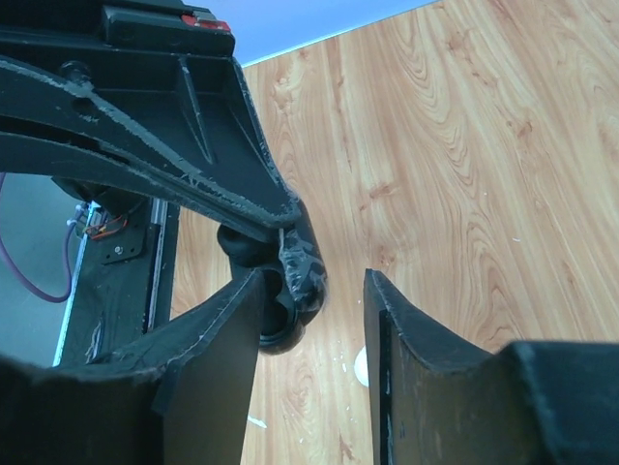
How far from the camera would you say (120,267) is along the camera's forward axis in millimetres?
581

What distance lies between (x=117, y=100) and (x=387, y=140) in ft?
1.380

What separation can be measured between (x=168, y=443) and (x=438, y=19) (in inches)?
27.01

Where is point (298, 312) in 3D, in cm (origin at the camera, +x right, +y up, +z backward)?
(-0.4, -2.8, -14.7)

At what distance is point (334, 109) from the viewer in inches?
23.43

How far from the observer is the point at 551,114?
1.555ft

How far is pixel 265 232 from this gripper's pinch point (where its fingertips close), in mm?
25

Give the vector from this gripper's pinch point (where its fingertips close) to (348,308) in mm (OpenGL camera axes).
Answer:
(43, -64, -297)

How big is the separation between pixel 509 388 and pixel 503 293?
41.0 cm

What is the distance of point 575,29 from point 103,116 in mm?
606

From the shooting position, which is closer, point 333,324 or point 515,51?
point 333,324

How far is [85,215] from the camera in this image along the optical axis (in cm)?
64.7

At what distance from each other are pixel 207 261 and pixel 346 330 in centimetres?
21.1

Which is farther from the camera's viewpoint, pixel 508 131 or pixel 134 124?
pixel 508 131

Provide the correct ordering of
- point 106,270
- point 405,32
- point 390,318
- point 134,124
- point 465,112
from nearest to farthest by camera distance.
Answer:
point 390,318 < point 134,124 < point 465,112 < point 106,270 < point 405,32

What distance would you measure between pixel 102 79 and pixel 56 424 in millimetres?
146

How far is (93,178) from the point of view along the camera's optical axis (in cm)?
16.5

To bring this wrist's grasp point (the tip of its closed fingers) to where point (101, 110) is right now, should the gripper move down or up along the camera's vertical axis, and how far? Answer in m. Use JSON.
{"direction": "up", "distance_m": 0.058}

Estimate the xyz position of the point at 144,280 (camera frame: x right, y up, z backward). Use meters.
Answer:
(-0.218, -0.064, -0.560)

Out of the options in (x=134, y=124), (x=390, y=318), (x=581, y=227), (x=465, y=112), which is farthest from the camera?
(x=465, y=112)

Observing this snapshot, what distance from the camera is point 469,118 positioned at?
510mm

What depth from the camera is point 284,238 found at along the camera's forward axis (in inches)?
6.11

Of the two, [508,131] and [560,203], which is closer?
[560,203]

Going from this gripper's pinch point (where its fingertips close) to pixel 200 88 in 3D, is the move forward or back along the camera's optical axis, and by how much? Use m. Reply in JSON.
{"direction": "forward", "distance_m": 0.029}

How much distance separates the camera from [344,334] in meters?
0.435

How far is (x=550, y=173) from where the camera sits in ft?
1.445

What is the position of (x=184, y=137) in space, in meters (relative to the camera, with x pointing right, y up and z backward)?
(-0.048, 0.037, -0.161)
